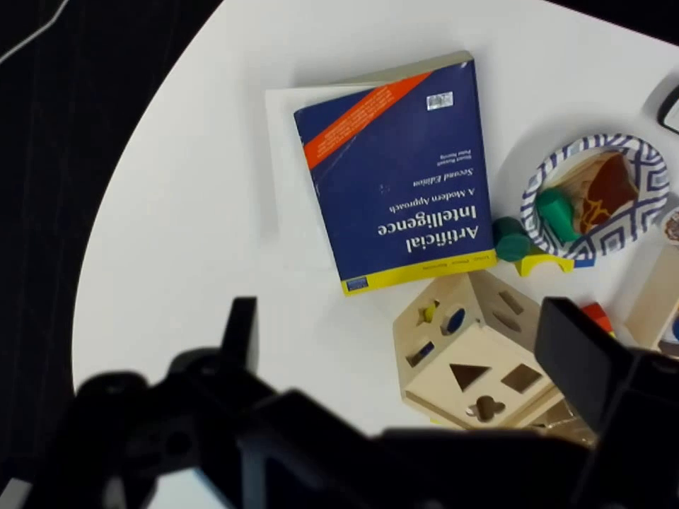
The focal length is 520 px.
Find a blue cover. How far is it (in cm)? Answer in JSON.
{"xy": [399, 181], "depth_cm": 56.7}
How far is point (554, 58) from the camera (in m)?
0.54
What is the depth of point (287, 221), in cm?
62.2
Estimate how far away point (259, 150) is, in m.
0.62
